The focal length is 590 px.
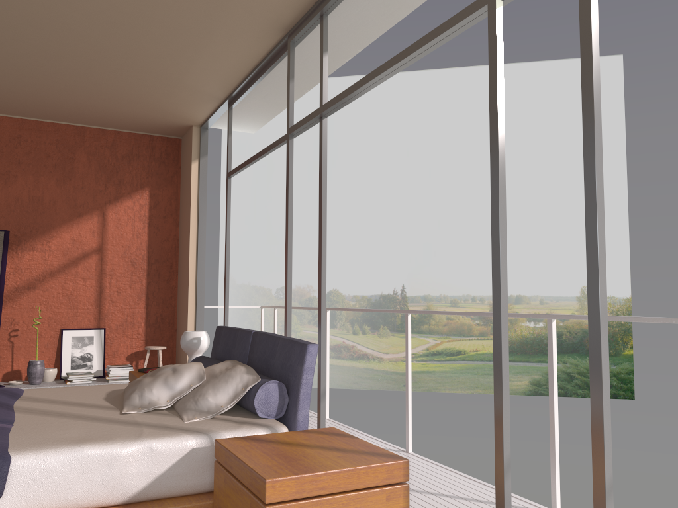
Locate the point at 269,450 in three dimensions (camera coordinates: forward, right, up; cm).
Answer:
(229, -27, -77)

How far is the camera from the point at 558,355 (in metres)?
21.6

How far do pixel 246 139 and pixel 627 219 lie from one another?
50.2 ft

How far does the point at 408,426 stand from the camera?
417 centimetres

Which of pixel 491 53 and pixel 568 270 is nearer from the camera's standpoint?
pixel 491 53

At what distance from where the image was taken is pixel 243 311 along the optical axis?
24.4m

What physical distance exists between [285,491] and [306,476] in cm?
8

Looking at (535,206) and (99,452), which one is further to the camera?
(535,206)

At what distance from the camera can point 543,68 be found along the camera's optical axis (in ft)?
73.8

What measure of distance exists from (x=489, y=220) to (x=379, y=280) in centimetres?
485

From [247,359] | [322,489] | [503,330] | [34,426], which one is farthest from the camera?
[247,359]

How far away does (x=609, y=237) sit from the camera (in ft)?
70.6

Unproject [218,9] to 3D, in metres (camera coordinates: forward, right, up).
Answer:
(4.07, -0.83, 1.69)

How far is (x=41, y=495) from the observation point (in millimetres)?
2251

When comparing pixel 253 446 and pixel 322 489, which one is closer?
pixel 322 489

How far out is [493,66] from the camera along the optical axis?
2374 mm

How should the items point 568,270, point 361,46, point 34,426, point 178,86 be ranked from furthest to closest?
point 568,270, point 178,86, point 361,46, point 34,426

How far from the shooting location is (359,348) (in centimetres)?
2320

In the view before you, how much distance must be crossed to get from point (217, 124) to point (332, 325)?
1734 centimetres

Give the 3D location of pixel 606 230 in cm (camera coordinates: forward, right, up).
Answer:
(2155, 983, 86)

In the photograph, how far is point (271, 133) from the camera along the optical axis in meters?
24.7

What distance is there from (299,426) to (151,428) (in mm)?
683

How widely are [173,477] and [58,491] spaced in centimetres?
44
